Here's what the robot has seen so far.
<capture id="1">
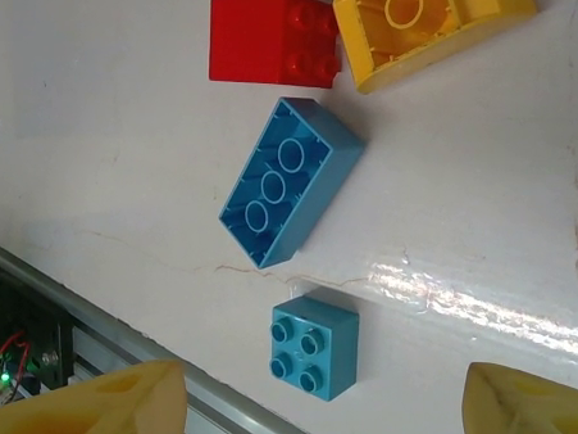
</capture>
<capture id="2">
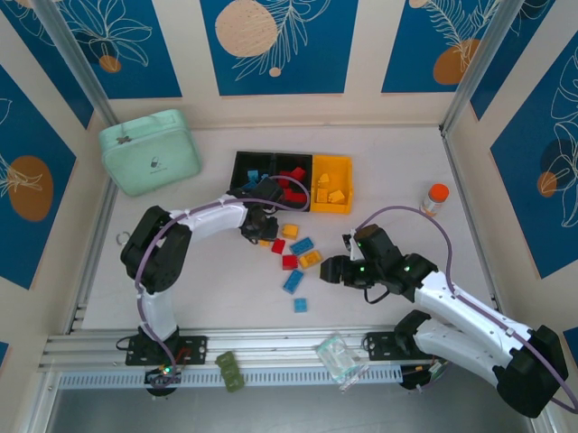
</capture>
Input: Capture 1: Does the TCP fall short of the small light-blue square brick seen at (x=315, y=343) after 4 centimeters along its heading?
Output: yep
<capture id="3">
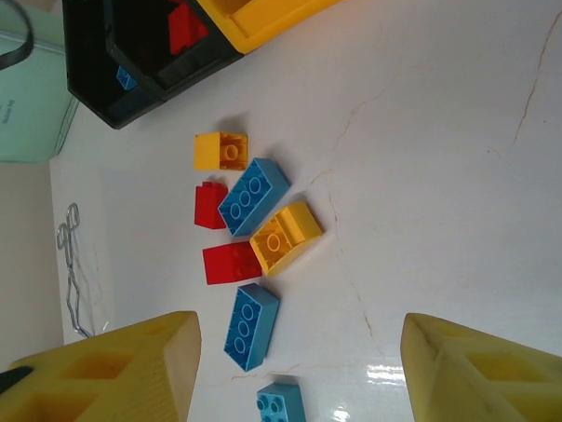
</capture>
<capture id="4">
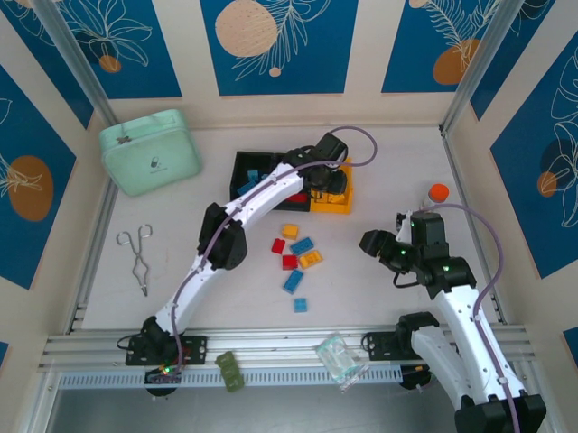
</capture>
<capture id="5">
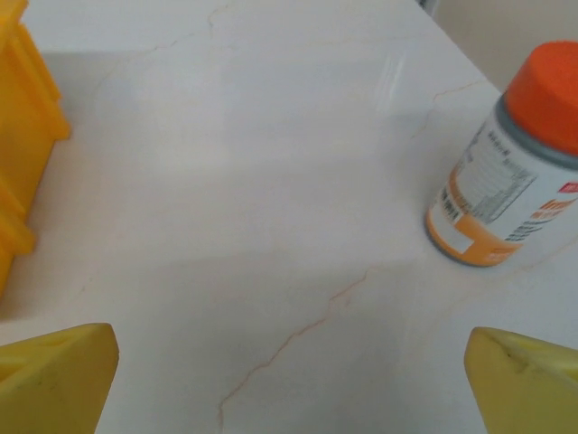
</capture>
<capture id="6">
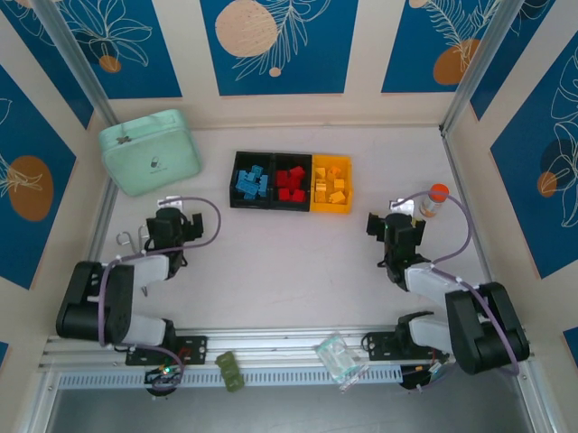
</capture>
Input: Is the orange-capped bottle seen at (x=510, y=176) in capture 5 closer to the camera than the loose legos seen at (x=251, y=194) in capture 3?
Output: yep
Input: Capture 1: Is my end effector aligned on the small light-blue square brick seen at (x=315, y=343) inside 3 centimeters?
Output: nope
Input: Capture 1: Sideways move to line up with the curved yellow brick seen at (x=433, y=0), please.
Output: right by 3.3 centimeters
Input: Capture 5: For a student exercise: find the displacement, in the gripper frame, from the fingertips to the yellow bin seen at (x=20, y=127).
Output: left by 15.0 centimeters, up by 3.0 centimeters, forward by 12.5 centimeters
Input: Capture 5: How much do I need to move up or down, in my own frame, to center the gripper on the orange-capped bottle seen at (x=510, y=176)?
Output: up by 1.8 centimeters
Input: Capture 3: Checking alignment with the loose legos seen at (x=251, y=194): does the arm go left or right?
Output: left
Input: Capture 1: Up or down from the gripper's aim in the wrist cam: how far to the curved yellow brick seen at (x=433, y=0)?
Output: up by 5.9 centimeters
